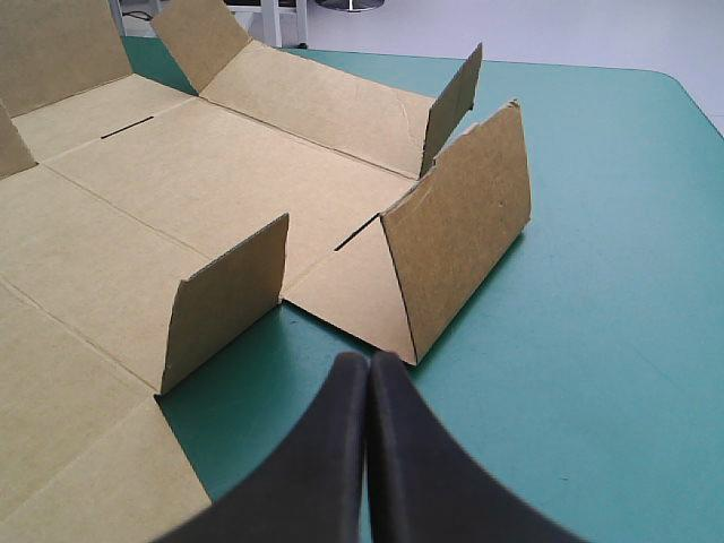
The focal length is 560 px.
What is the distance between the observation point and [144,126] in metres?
0.541

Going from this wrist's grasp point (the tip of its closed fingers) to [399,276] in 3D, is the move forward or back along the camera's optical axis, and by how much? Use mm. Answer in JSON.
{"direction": "forward", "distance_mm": 171}

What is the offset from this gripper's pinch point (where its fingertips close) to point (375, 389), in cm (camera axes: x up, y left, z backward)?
(0.6, -0.1, 2.2)

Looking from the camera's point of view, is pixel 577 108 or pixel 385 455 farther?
pixel 577 108

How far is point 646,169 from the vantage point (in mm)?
522

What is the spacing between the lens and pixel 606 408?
31.2cm

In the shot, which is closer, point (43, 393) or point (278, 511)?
point (278, 511)

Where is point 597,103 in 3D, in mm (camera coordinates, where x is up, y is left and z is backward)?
(159, -266, -632)

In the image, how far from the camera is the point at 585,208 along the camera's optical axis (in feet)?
1.530

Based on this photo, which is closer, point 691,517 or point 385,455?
point 385,455

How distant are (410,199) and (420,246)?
2.9 cm

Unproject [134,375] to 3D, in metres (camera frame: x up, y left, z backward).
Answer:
(-0.072, 0.126, -0.313)

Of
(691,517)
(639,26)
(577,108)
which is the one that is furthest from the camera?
(639,26)

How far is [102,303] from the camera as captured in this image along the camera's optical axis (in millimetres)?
355

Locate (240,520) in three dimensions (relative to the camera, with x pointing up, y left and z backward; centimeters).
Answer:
(-3.0, 1.3, -6.2)

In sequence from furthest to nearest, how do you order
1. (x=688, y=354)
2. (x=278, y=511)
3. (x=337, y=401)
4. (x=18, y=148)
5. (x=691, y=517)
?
(x=18, y=148)
(x=688, y=354)
(x=691, y=517)
(x=337, y=401)
(x=278, y=511)

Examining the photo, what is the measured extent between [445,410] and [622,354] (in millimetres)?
122

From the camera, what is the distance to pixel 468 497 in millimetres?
69

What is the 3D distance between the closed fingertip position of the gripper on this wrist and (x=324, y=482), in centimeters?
5.1

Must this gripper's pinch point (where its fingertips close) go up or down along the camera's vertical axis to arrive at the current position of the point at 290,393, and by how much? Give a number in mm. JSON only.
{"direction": "down", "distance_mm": 50}

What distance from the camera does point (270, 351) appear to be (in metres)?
0.332

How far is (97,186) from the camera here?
45.8cm

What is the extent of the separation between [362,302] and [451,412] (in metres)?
0.094

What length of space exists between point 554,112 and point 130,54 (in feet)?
1.643

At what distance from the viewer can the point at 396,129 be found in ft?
1.744

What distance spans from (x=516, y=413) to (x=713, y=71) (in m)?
1.344

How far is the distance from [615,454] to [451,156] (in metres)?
0.179
